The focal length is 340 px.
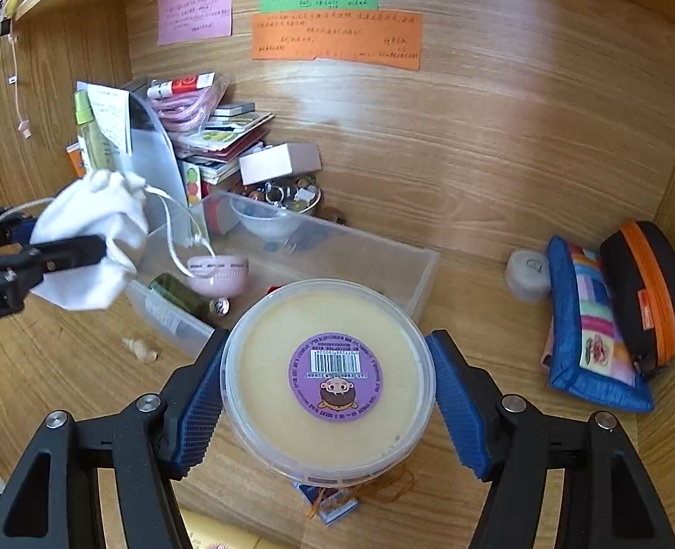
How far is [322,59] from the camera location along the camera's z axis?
32.8 cm

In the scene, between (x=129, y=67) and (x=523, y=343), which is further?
(x=129, y=67)

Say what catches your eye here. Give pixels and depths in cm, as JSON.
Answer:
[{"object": "round lidded tub", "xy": [329, 375], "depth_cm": 10.1}, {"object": "counter", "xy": [443, 499], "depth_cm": 19.5}]

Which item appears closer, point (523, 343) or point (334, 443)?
point (334, 443)

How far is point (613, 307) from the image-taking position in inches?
9.44

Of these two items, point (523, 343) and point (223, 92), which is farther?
point (223, 92)

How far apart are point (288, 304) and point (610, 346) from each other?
277 mm

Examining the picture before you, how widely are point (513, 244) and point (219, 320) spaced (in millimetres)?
346

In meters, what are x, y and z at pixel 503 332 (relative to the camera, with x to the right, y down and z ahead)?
(0.168, 0.061, 0.313)

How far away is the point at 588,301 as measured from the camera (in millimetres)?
249

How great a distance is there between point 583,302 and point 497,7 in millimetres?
291

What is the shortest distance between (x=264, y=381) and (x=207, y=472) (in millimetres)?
175

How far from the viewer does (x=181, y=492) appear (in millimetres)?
190

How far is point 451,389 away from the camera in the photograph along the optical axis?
92mm

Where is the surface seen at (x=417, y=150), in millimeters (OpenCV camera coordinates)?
(91, -139, 358)

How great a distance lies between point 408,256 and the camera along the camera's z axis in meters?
0.294

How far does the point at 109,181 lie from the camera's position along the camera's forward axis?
0.175 meters

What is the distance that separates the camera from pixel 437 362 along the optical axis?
10.4 centimetres
